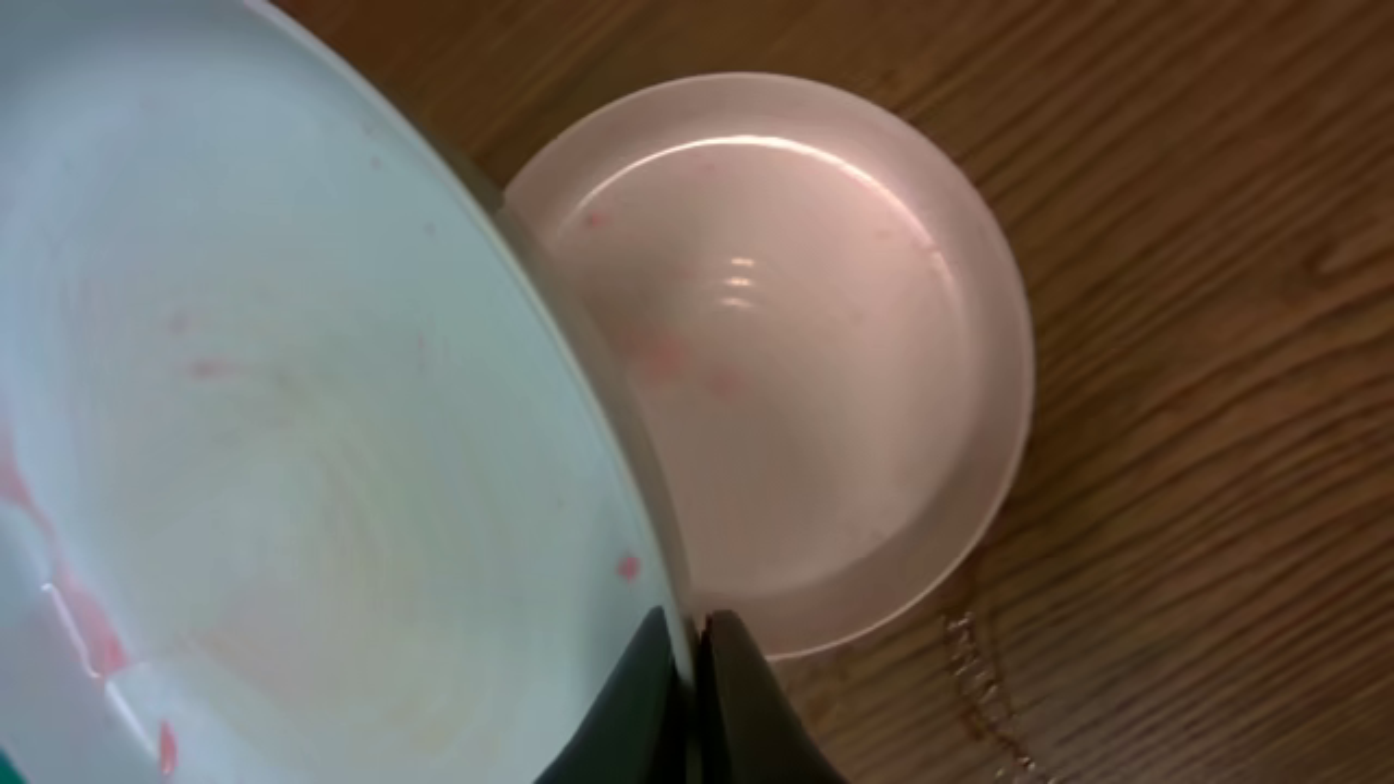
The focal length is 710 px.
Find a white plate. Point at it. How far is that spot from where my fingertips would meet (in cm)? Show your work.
Where the fingertips would meet: at (689, 648), depth: about 9.5 cm
White plate: at (772, 240), depth: about 23.7 cm
Ahead = object depth - fingertip depth = 23.7 - 9.5 = 14.2 cm
Right of the fingertips: about 2.7 cm
Down from the fingertips: about -8.5 cm
Distance = sqrt(ahead^2 + right^2 + down^2) = sqrt(14.2^2 + 2.7^2 + (-8.5)^2) = 16.8 cm
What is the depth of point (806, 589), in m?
0.24
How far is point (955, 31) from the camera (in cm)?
23.1
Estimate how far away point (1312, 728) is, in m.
0.21
